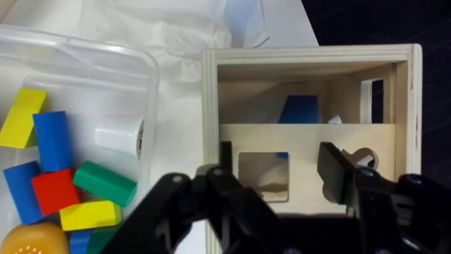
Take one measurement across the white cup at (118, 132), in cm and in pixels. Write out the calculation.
True size ≈ 3.6 cm
Opposite edges: (117, 151), (120, 114)
Size in the image = √((120 - 117)² + (151 - 114)²) = 37 px
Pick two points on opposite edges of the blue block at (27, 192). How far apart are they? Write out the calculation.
True size ≈ 6.1 cm
Opposite edges: (19, 165), (36, 221)
Size in the image = √((36 - 19)² + (221 - 165)²) = 59 px
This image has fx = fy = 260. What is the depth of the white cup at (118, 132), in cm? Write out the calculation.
Depth = focal length × true size / size in the image = 260 × 3.6 / 37 = 25.3 cm
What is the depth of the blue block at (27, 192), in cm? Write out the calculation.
Depth = focal length × true size / size in the image = 260 × 6.1 / 59 = 26.9 cm
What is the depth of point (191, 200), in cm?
11.4
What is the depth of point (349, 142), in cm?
17.3
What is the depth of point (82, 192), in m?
0.29
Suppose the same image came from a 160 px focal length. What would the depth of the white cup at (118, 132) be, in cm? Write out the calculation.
Depth = focal length × true size / size in the image = 160 × 3.6 / 37 = 15.6 cm
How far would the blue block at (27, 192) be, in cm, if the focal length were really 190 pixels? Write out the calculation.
Depth = focal length × true size / size in the image = 190 × 6.1 / 59 = 19.6 cm
